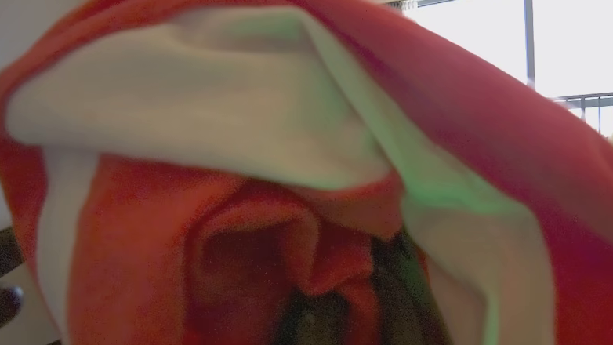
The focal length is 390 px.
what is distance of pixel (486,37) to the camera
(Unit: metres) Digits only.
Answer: 3.12
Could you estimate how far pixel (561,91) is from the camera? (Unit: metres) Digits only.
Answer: 2.89
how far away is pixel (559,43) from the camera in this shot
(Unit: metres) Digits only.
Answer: 2.84
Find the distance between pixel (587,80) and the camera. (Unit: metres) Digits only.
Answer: 2.77
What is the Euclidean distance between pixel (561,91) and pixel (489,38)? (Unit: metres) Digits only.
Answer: 0.75
